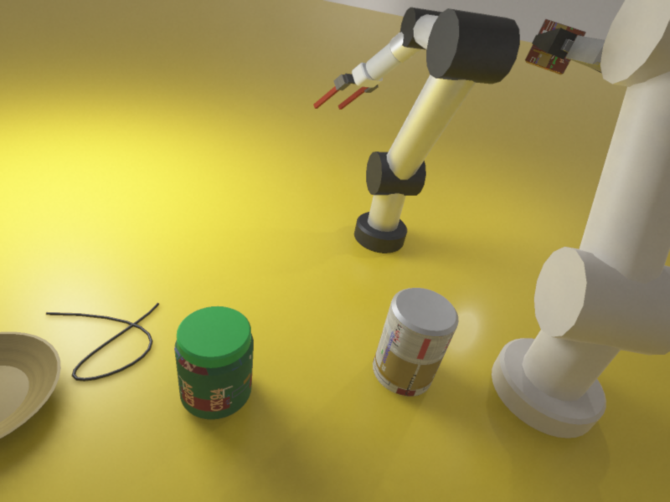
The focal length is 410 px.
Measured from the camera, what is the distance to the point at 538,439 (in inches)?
18.21

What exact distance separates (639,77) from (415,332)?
31.1cm

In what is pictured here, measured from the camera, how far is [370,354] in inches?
20.73

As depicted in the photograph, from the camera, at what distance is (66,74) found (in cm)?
122.0

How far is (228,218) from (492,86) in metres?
1.746

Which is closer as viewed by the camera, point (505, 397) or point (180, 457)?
point (180, 457)

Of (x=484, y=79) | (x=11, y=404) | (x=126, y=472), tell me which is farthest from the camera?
(x=484, y=79)

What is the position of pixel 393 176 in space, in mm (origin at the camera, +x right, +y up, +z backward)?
(89, 115, -635)

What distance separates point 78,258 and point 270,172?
0.424m

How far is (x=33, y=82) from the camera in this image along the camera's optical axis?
113.0 centimetres

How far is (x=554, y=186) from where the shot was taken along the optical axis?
1.078 metres

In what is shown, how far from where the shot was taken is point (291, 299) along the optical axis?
23.07 inches

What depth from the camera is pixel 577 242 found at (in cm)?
85.0

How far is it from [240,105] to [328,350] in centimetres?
94.5

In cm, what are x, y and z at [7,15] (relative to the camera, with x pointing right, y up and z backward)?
(-135.2, 97.4, -170.8)

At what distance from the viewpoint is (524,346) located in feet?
1.735

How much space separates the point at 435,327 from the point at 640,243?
7.97 inches

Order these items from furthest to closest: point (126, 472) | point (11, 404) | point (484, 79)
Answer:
point (484, 79) > point (11, 404) > point (126, 472)

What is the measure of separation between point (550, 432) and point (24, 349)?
1.909ft

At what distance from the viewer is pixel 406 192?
0.660 meters

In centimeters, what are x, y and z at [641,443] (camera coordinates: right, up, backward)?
(35.4, -22.3, -47.8)

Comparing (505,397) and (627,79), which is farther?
(505,397)

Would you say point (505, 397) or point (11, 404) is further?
point (505, 397)
